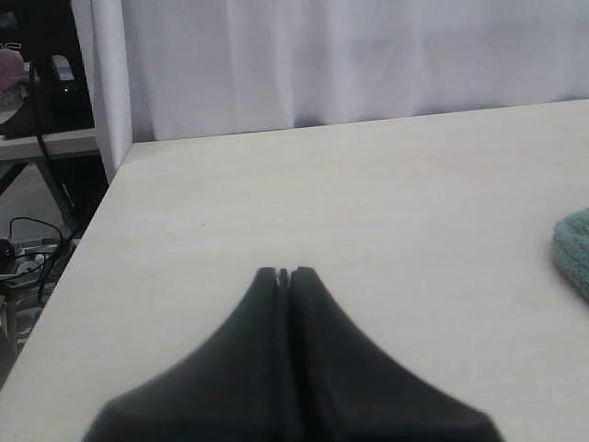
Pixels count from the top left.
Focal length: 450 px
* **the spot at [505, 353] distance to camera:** 31.6 cm.
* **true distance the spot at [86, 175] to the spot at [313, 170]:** 50.4 cm.
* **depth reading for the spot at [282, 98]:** 61.7 cm.
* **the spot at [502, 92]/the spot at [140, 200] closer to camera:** The spot at [140, 200].
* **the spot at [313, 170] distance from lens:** 55.2 cm.
